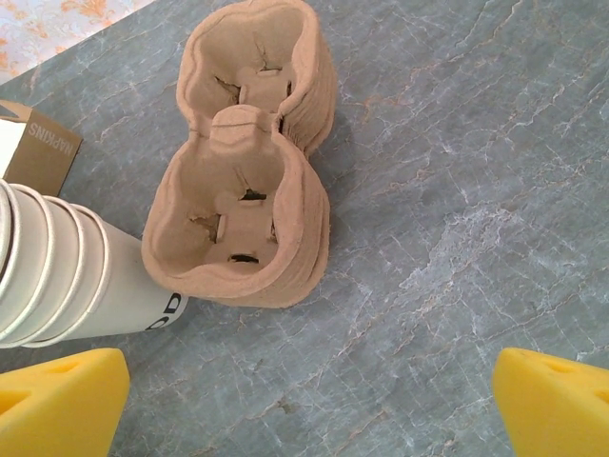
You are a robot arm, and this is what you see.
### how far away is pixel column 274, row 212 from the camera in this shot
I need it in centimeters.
21.2 centimeters

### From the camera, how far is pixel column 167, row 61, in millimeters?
408 millimeters

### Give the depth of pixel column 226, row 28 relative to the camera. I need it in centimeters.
27.7 centimeters

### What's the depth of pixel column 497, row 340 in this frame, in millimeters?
250 millimeters

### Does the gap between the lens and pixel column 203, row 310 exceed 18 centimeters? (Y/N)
Y

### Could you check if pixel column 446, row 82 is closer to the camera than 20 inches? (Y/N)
Y

